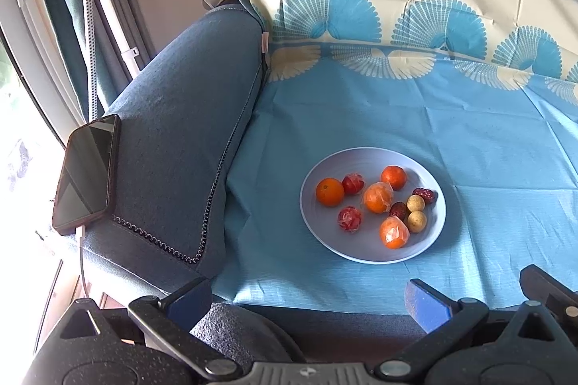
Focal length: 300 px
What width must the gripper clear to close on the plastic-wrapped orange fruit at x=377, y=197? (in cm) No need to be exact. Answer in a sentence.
A grasp on the plastic-wrapped orange fruit at x=377, y=197 requires a jaw opening of about 4 cm.
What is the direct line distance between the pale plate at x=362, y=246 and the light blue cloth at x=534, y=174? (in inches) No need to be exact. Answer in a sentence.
The 3D distance between the pale plate at x=362, y=246 and the light blue cloth at x=534, y=174 comes to 14 in.
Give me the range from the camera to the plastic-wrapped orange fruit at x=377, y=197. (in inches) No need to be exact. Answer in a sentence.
Measured from the camera, the plastic-wrapped orange fruit at x=377, y=197 is 15 in away.
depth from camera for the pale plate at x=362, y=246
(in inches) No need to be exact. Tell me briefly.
The pale plate at x=362, y=246 sits 14 in from the camera.
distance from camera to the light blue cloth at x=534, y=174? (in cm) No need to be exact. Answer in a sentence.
Measured from the camera, the light blue cloth at x=534, y=174 is 42 cm away.
